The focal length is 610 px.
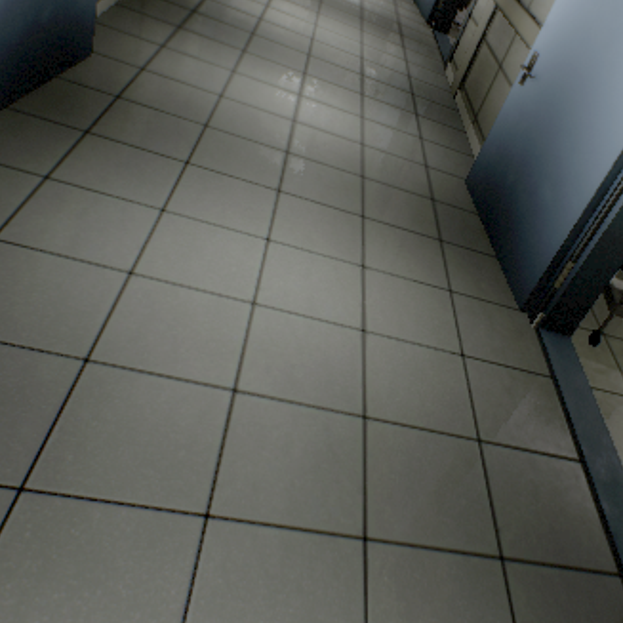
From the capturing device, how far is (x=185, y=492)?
2012 millimetres

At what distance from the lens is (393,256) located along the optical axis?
3337 millimetres

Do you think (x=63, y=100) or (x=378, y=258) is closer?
(x=378, y=258)

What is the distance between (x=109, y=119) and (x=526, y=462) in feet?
9.20

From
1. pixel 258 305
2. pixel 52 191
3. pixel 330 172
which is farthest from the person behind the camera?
pixel 330 172

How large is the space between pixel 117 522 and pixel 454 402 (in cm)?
136

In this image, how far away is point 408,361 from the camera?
273cm

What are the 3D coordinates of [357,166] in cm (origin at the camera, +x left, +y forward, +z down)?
(-32, 402, -98)

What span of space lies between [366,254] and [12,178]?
1641mm

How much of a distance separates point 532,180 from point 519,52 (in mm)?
1728

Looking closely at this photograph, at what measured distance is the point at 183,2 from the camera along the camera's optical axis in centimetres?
535

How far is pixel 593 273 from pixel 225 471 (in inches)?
79.3

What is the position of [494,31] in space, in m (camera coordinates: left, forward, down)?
(-1.67, 5.19, -2.57)

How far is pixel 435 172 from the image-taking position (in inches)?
171

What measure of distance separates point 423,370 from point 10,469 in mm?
1543

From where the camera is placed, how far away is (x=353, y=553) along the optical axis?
1990 mm

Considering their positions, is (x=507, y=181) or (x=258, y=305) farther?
(x=507, y=181)

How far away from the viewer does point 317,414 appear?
93.2 inches

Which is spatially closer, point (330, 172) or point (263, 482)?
point (263, 482)

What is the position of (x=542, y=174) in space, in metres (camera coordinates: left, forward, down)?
(-1.32, 3.25, -0.78)

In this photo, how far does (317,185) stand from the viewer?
12.0ft

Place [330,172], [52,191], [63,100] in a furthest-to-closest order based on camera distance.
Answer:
[330,172] → [63,100] → [52,191]

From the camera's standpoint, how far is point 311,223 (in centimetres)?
334
